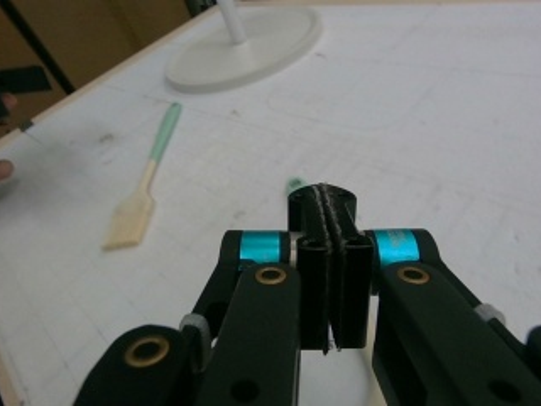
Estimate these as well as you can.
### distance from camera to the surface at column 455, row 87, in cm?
Around 27.9 cm

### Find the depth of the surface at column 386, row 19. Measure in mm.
Around 405 mm

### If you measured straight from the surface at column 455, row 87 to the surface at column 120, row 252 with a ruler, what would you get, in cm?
Around 28.2 cm

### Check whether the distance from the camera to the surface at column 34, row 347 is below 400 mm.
Yes

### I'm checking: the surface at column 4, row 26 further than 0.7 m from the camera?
Yes

